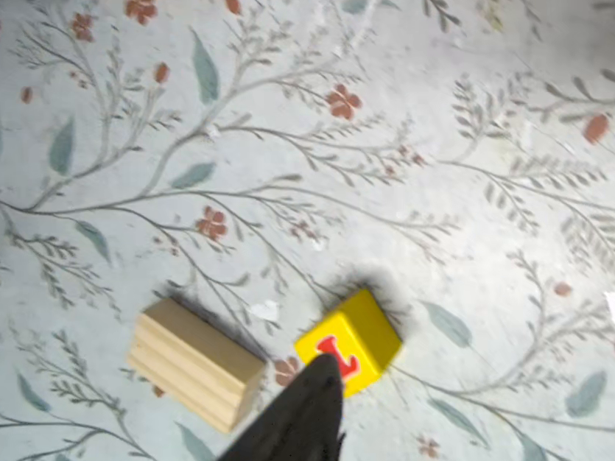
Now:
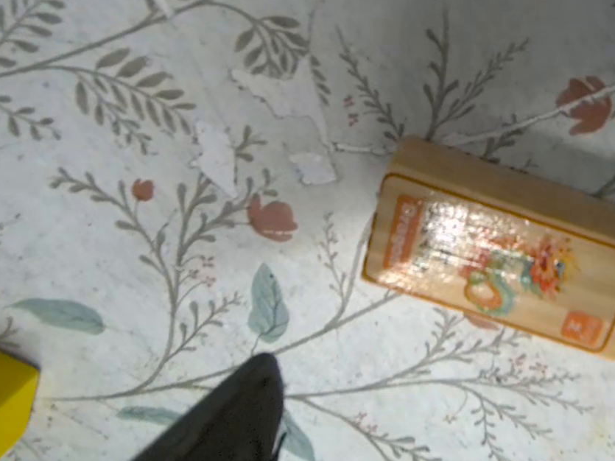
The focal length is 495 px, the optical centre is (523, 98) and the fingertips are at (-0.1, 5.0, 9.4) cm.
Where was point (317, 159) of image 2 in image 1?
out of view
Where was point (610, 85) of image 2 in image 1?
out of view
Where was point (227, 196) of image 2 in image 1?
[612, 322]
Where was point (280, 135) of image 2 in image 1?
out of view
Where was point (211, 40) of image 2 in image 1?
out of view
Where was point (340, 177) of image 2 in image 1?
out of view
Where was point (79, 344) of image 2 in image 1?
[442, 345]
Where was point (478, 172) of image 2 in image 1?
out of view
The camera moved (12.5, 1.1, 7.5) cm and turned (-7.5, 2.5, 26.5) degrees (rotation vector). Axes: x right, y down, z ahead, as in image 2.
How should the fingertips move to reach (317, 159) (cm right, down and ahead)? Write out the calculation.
Same point in image 1: out of view, so can't triangulate
Estimated depth ≈ 11.7 cm
Right of the camera = (x - centre x) × depth / focal length = (317 - 523) × 11.7 / 495 = -4.9 cm
Down from the camera = (y - centre y) × depth / focal length = (159 - 98) × 11.7 / 495 = 1.4 cm
From the fingertips = (right, down, depth) - fingertips = (-4.9, 1.4, 11.7) - (-0.1, 5.0, 9.4) = (-4.8, -3.6, 2.3) cm
Is that point where the fingertips would close? no
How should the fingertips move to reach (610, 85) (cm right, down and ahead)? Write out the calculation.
Same point in image 1: out of view, so can't triangulate
Estimated depth ≈ 10.5 cm
Right of the camera = (x - centre x) × depth / focal length = (610 - 523) × 10.5 / 495 = 1.8 cm
Down from the camera = (y - centre y) × depth / focal length = (85 - 98) × 10.5 / 495 = -0.3 cm
From the fingertips = (right, down, depth) - fingertips = (1.8, -0.3, 10.5) - (-0.1, 5.0, 9.4) = (1.9, -5.3, 1.1) cm
Is that point where the fingertips would close? no
